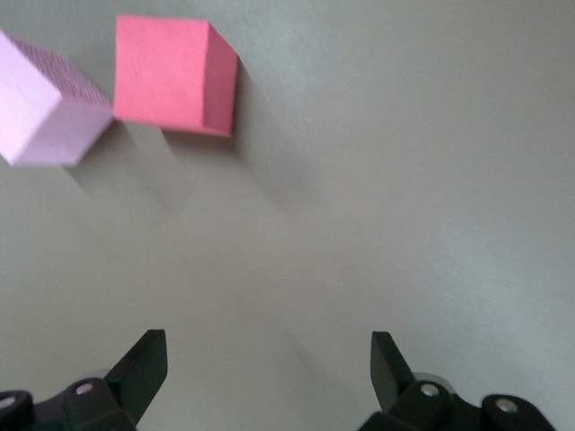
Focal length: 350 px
If the pink block at x=45, y=113 and the red block at x=172, y=77 got mixed up and traded places, where would the pink block at x=45, y=113 sit relative to the red block at x=172, y=77 afterward, left or right?

right

If a robot asked for the item further right, in the camera's view, chose wrongly, which did it take, the red block at x=172, y=77 or the pink block at x=45, y=113?

the pink block

